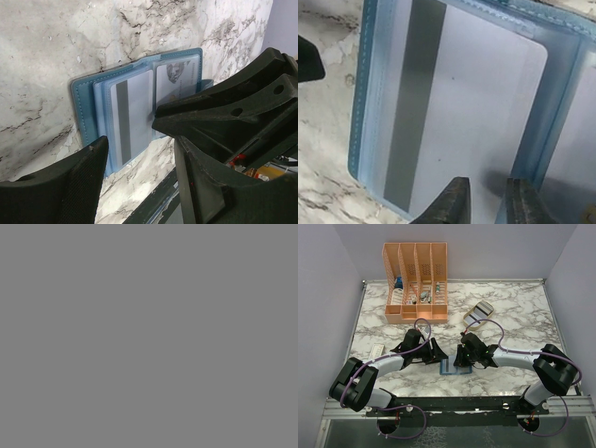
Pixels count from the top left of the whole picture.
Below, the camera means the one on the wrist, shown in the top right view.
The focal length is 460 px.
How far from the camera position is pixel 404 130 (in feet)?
0.56

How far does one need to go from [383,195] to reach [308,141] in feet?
0.20

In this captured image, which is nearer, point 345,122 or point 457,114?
point 457,114

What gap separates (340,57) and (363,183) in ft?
0.17

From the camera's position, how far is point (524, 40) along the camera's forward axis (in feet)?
0.43

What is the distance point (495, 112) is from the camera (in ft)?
0.47

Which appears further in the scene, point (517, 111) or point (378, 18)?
point (378, 18)

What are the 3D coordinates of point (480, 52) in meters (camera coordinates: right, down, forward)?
(0.011, -0.018, 0.141)

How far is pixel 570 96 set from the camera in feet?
0.43

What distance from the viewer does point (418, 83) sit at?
0.523 ft

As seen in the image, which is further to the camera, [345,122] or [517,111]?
[345,122]

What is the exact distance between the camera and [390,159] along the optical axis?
180 mm

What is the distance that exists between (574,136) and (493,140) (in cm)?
2.8

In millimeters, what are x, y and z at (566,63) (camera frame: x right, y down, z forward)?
(35, -14, 131)

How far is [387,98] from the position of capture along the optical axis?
0.560ft

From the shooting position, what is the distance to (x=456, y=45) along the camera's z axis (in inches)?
5.72

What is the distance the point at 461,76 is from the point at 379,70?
0.04m

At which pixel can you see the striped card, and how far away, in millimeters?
[466,101], 150 millimeters
